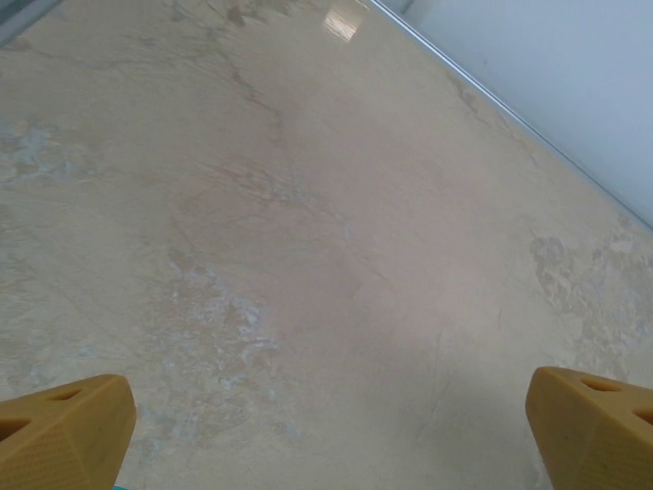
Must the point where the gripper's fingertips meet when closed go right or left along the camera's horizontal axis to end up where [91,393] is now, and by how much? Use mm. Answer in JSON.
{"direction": "left", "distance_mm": 48}

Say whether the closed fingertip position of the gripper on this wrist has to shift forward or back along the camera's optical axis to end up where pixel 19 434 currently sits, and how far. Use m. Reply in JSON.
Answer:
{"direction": "back", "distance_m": 0.028}

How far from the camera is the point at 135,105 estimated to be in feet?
0.889

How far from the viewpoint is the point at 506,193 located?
1.370ft

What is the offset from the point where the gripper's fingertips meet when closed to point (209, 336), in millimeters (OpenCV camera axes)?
(-71, 24, 153)

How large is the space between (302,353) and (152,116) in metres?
0.193

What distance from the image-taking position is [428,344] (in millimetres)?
314

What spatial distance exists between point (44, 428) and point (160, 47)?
297 mm

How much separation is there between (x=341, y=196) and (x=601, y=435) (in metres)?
0.265

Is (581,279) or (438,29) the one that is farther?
(438,29)

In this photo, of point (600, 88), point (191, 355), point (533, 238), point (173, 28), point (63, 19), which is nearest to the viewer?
point (191, 355)

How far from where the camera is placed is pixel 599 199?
0.495 meters

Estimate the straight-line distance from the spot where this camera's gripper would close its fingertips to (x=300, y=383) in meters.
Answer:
0.178

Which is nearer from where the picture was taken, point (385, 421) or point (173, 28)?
point (385, 421)

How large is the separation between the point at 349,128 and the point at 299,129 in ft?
0.163

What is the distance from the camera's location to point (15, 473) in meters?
0.062

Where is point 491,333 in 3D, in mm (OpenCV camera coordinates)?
(148, 79, 347)

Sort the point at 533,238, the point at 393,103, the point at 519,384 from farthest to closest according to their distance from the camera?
1. the point at 533,238
2. the point at 393,103
3. the point at 519,384

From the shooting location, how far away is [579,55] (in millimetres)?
446

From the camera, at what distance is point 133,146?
0.262 meters

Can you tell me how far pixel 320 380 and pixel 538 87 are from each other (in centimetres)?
45.3

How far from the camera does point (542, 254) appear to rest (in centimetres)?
41.1

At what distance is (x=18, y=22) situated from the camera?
0.840ft

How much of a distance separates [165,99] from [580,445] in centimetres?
29.8

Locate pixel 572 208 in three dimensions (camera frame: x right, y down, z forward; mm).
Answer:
(294, -40, 462)

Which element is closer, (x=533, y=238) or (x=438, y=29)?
(x=533, y=238)

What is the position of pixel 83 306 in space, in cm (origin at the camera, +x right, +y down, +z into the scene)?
(-13.5, 3.6, 22.2)
